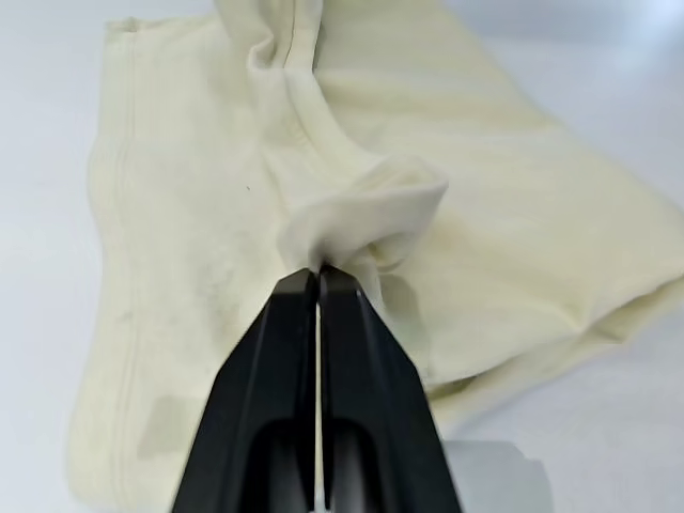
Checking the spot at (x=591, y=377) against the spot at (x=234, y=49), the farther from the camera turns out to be the spot at (x=234, y=49).
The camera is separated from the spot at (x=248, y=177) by 173 millimetres.
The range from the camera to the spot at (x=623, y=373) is 122 millimetres.
